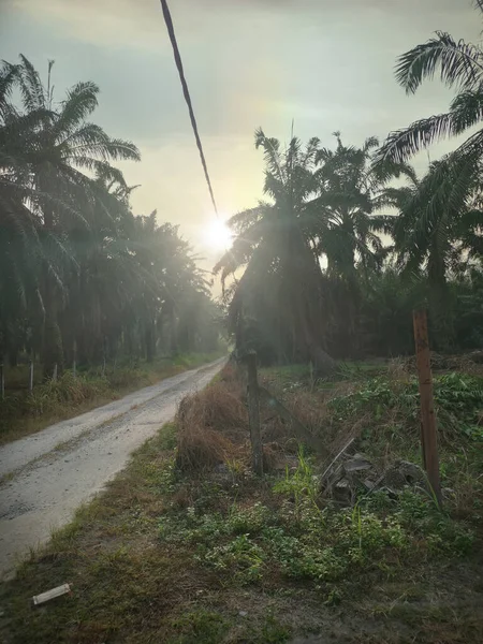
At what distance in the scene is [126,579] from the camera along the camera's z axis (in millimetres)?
3830

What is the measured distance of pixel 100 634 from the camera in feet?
10.3

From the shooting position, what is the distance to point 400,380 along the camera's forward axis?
29.7ft

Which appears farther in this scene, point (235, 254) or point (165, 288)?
point (165, 288)

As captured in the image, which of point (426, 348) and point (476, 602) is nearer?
point (476, 602)

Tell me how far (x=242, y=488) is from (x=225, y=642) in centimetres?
297

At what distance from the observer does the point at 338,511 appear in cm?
509

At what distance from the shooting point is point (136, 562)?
409 centimetres

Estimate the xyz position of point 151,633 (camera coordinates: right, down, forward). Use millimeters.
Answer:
(-641, 2229, 3139)

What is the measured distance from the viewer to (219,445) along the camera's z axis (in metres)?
7.25

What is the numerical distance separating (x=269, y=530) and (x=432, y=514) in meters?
1.73

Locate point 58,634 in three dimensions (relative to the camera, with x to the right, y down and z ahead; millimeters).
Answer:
(-1314, 2246, 3152)

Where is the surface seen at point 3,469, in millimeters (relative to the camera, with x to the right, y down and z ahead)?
(-4209, 2613, 7773)

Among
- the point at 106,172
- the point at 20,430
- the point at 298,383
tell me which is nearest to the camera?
the point at 20,430

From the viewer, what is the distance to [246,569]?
3941mm

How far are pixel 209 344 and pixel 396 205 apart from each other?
166 feet

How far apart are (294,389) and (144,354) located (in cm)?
3621

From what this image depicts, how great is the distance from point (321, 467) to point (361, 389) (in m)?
3.48

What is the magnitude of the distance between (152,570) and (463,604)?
2.57 m

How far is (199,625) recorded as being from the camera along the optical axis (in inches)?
126

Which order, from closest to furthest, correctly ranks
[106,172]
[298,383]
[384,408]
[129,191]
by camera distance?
[384,408] → [298,383] → [106,172] → [129,191]

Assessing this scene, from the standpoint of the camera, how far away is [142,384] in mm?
22141

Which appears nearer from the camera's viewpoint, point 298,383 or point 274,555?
point 274,555
